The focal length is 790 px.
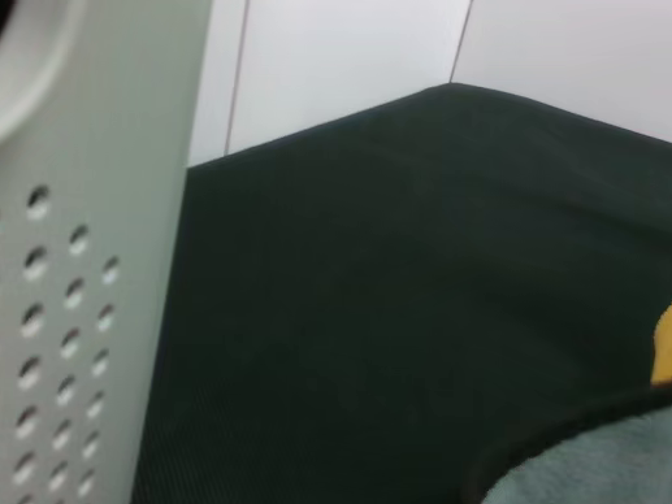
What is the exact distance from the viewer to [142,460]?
0.282 m

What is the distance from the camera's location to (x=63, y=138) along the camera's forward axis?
11.4cm

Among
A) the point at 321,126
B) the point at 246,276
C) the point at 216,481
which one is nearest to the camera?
the point at 216,481

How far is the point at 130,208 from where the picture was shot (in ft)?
0.455

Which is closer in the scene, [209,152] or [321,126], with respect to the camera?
[209,152]

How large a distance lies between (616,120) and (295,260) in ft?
1.601

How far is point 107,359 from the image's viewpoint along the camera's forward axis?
15.2 centimetres

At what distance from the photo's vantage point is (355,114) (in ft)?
2.277

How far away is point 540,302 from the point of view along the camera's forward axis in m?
0.449

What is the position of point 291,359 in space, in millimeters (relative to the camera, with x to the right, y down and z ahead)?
(-20, 48, 354)

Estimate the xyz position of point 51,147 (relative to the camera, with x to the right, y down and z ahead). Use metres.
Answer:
(-0.041, -0.015, 0.113)

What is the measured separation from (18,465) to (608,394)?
0.993ft

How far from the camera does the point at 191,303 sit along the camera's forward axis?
38.0cm

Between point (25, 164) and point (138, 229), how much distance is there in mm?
36

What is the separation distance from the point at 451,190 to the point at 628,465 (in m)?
0.294

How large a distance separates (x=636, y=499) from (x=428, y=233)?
0.236m

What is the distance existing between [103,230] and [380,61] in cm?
59.3

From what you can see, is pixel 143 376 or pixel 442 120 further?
pixel 442 120

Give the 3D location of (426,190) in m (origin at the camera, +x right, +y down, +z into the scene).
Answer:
(0.065, -0.044, 0.568)

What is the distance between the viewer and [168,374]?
0.328 m

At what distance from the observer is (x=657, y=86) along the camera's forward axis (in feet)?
2.500

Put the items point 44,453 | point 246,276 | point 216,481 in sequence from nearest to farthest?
point 44,453 → point 216,481 → point 246,276

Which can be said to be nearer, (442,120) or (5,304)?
(5,304)
